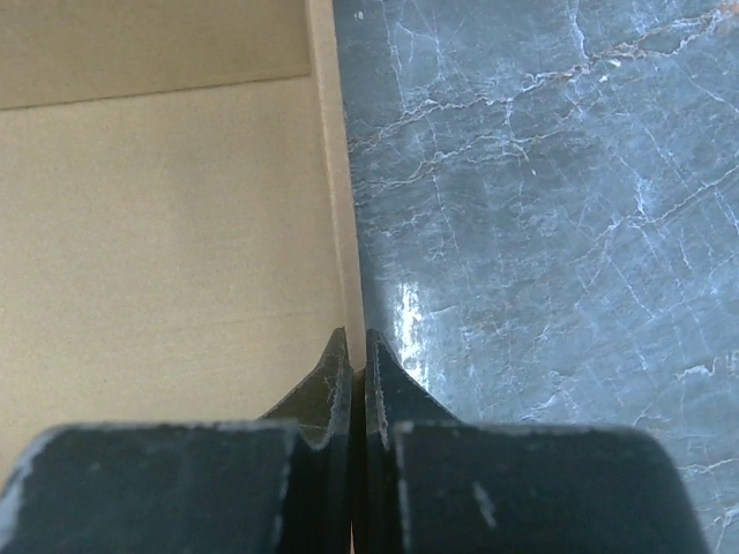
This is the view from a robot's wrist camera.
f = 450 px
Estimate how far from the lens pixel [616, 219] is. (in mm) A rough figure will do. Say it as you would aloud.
One hundred seventy-two millimetres.
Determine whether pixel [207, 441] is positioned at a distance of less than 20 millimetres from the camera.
No.
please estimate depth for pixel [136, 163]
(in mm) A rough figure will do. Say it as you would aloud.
One hundred fifty-seven millimetres.
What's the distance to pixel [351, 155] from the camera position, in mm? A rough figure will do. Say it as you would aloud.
One hundred sixty-four millimetres.
